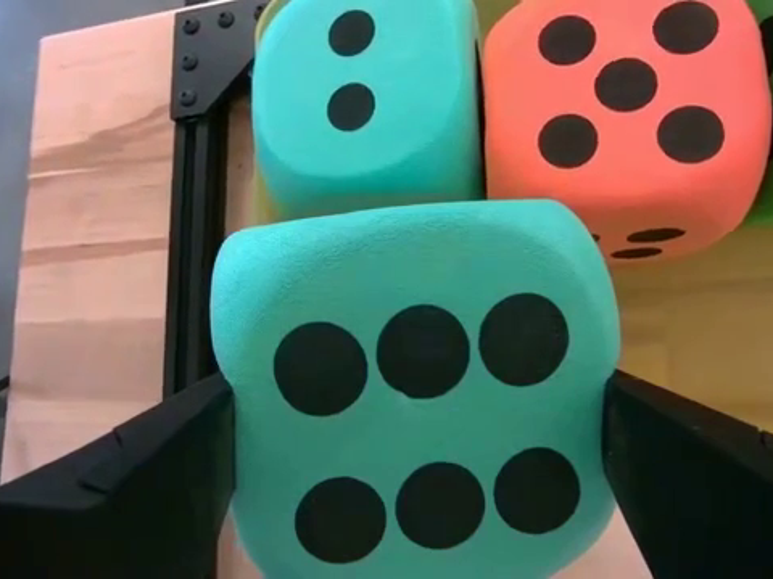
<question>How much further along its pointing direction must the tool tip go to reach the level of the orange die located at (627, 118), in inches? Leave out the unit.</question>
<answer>2.4</answer>
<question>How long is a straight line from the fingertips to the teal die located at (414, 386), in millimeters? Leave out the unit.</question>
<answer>16</answer>
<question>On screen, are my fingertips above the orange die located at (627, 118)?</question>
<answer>no</answer>
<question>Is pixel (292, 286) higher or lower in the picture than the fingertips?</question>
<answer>higher</answer>
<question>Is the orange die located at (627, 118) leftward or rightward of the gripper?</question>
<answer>right</answer>
